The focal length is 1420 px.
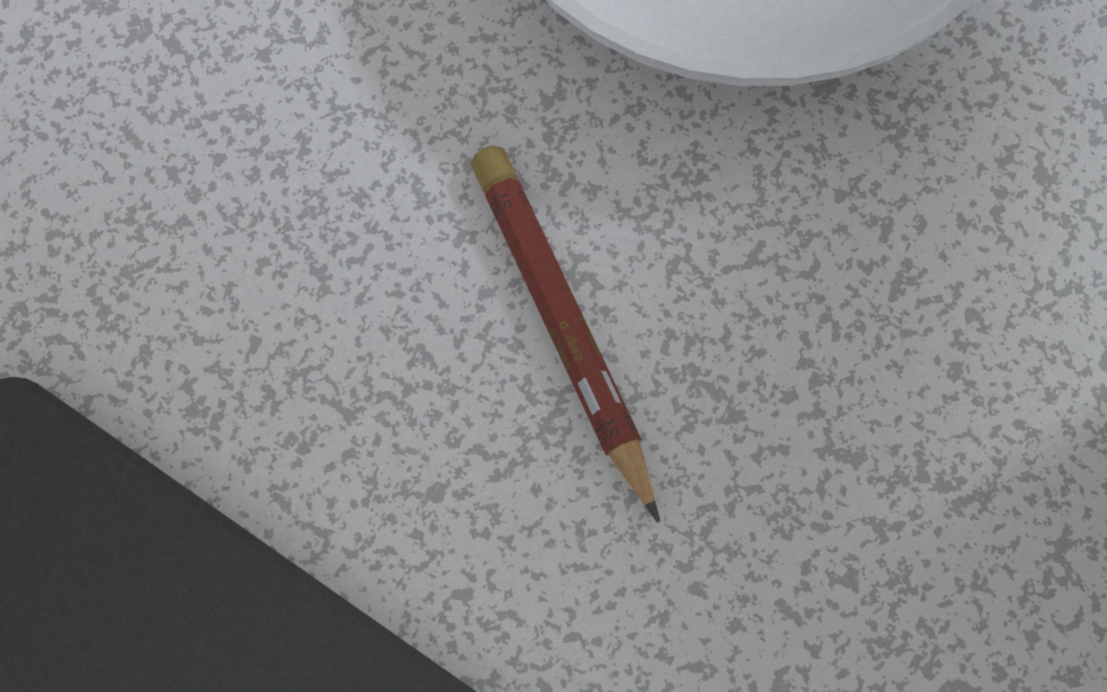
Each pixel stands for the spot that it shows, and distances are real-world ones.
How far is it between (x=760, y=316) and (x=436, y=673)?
0.097m

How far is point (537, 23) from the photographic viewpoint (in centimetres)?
31.2

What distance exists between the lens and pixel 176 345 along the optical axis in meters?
0.291

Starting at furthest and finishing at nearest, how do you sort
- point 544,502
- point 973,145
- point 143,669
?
point 973,145 > point 544,502 > point 143,669

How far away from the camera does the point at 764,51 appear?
0.299m

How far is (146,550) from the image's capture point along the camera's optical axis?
26.6 cm

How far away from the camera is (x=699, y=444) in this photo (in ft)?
0.932

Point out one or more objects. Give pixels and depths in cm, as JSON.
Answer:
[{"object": "pencil", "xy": [564, 320], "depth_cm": 28.4}]

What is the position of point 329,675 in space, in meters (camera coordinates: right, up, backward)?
(-0.041, -0.060, -0.259)

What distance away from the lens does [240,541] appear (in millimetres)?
267

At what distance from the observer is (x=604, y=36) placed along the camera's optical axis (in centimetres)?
27.6

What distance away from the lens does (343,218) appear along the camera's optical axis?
299 mm

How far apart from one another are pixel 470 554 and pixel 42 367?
0.096 metres

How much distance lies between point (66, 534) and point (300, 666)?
5.2cm

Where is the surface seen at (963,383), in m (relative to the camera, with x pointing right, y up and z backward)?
(0.083, -0.008, -0.288)

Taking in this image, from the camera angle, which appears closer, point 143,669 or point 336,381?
point 143,669

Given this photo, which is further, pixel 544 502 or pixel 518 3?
pixel 518 3

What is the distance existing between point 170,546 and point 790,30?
0.166 metres
